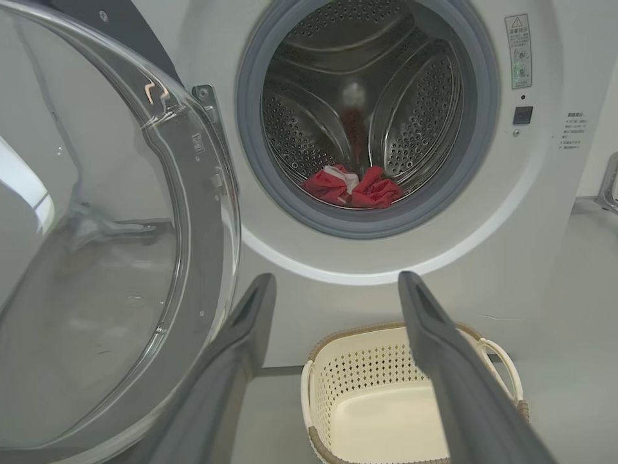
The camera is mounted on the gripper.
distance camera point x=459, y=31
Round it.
roughly 12 in

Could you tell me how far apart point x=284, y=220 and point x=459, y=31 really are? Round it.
roughly 12 in

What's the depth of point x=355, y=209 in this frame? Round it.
roughly 19 in

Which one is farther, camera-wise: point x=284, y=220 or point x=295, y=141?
point x=295, y=141

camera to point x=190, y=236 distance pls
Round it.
roughly 12 in

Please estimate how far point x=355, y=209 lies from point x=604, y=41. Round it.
roughly 14 in

